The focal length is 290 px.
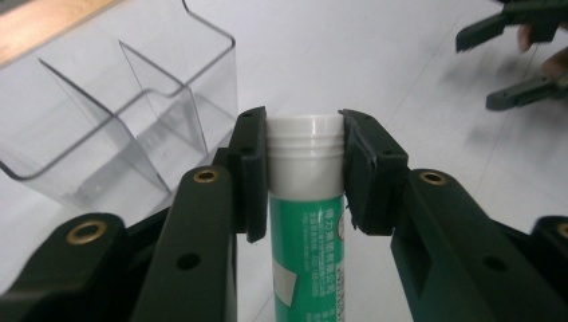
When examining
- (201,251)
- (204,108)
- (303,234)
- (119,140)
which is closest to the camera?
(201,251)

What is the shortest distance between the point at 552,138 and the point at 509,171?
0.072 metres

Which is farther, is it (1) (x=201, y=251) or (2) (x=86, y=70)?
(2) (x=86, y=70)

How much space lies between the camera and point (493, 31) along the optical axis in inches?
10.64

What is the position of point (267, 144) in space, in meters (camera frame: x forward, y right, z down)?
(0.094, -0.005, -0.005)

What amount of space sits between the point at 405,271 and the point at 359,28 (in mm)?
319

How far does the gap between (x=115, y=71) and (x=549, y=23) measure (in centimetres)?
39.3

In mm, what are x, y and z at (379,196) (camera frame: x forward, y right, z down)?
(82, 27, 10)

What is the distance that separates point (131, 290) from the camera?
64 mm

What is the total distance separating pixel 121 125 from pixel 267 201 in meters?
0.092

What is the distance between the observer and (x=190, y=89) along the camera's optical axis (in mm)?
164

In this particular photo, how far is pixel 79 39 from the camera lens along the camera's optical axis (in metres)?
0.273

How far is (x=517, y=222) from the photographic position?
0.239 meters

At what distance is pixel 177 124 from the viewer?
17.7 centimetres

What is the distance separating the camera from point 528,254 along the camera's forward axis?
6.7 cm

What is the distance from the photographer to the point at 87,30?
273 millimetres

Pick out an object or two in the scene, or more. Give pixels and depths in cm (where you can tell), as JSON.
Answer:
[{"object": "green tube", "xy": [307, 242], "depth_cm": 8.5}, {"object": "empty clear organizer", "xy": [101, 101]}, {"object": "clear box", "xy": [121, 106]}]

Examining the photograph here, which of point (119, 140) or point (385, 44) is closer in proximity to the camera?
point (119, 140)
